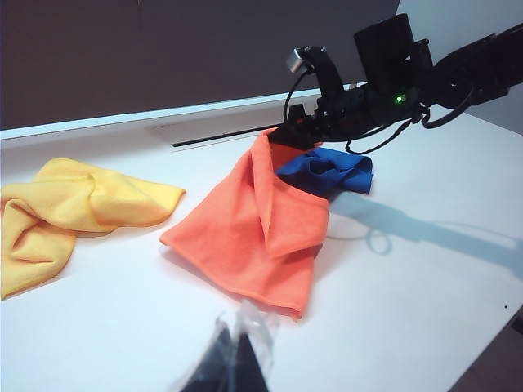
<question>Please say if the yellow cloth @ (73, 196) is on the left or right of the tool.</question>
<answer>Left.</answer>
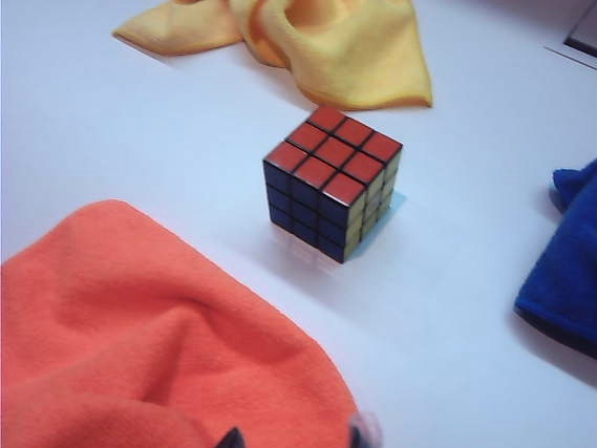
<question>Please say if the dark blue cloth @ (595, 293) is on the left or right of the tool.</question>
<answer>Right.</answer>
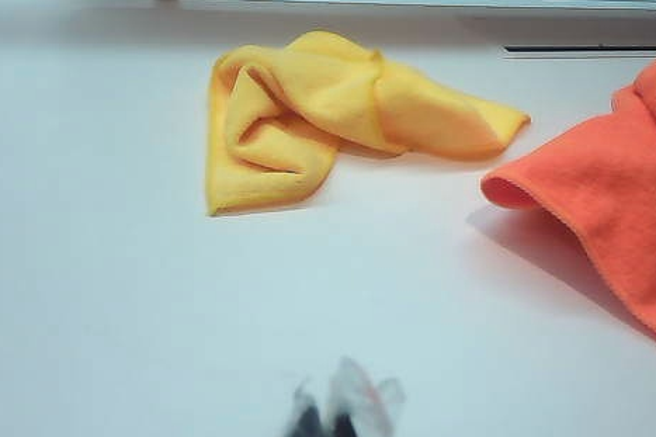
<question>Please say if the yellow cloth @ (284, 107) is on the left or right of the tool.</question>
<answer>Left.</answer>
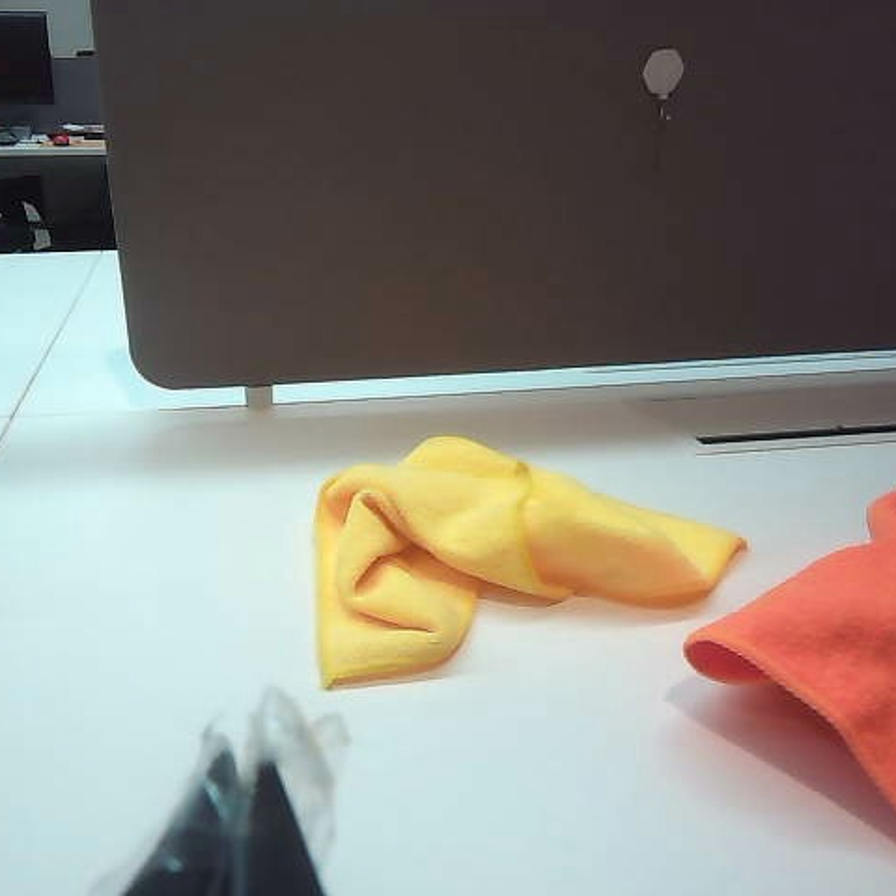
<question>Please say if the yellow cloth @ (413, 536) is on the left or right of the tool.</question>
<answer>Right.</answer>
